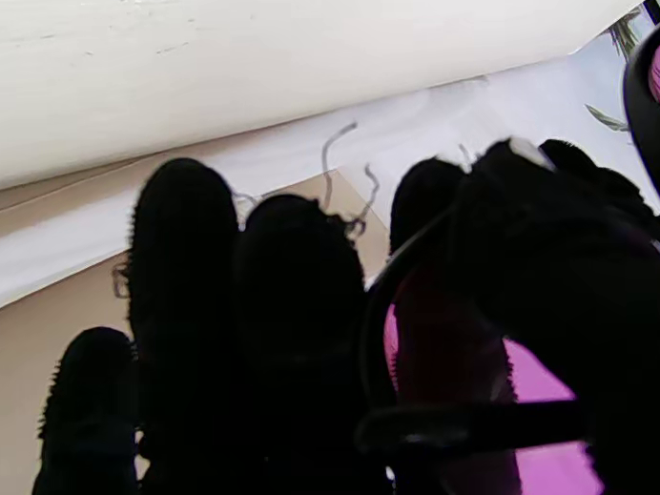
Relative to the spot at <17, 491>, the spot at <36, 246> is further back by 0.06 m.
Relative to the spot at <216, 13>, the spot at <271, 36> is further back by 0.05 m.
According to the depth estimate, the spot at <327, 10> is 0.38 m from the camera.
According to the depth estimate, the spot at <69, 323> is 0.37 m from the camera.
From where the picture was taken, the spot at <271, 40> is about 0.38 m away.
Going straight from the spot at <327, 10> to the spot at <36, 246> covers 0.27 m.
